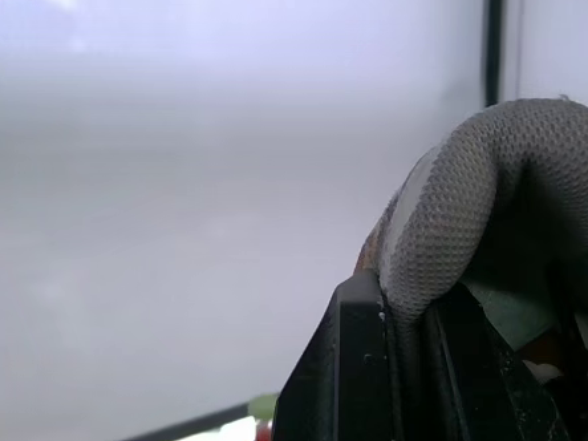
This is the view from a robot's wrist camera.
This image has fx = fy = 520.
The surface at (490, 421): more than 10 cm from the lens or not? no
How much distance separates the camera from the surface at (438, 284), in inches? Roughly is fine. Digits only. 3
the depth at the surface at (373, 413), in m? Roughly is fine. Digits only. 0.06
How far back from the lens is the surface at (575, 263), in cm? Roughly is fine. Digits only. 9
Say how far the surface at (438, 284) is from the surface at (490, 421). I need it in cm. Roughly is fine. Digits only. 2
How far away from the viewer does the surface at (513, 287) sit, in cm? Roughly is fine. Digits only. 10
